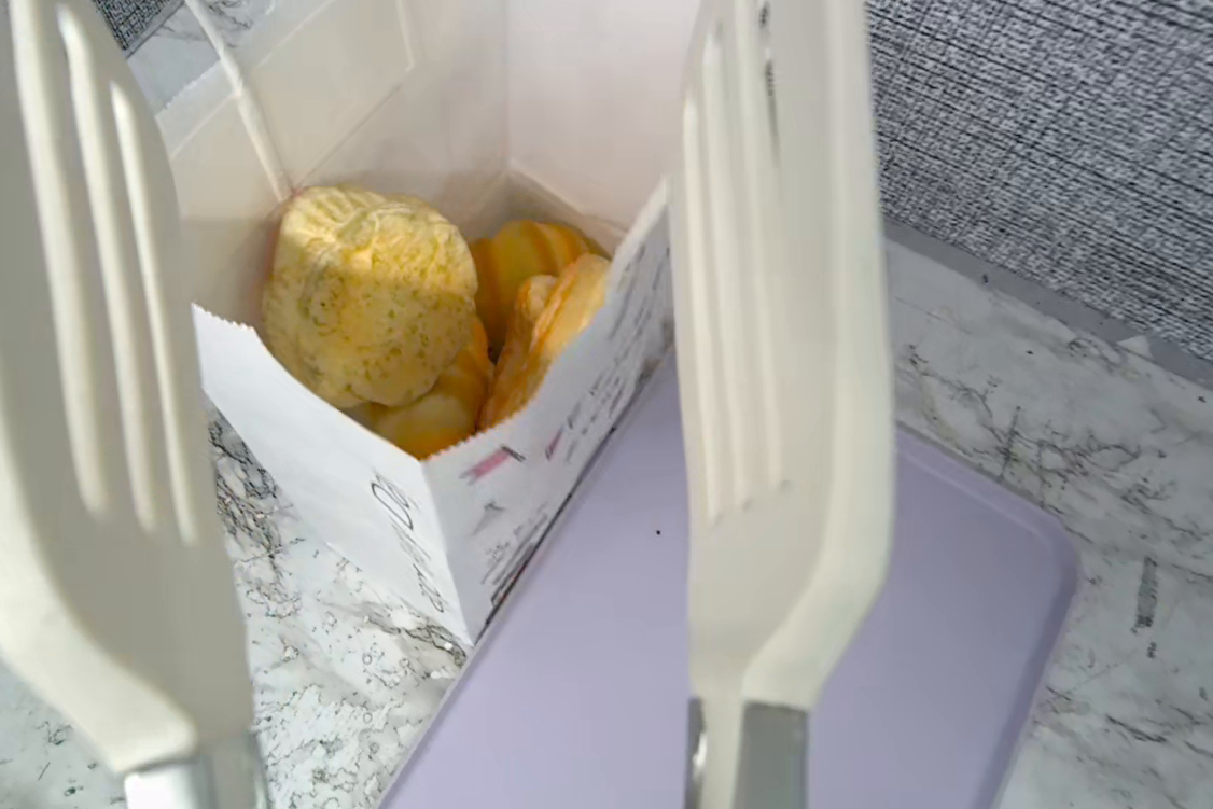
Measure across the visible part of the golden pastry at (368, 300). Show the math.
Actual size ≈ 7.6 cm
Endpoints: (267, 282), (474, 320)
Size in pixels = √((474 − 267)² + (320 − 282)²) = 210 px
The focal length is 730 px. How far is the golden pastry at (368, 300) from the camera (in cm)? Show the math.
Depth = focal length × actual size ÷ size in pixels = 730 × 7.6 ÷ 210 = 26.4 cm
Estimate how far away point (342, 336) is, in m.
0.258
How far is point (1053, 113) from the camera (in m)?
0.439
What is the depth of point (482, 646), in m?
0.417
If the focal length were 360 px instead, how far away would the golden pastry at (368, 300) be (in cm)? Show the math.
Depth = focal length × actual size ÷ size in pixels = 360 × 7.6 ÷ 210 = 13.0 cm
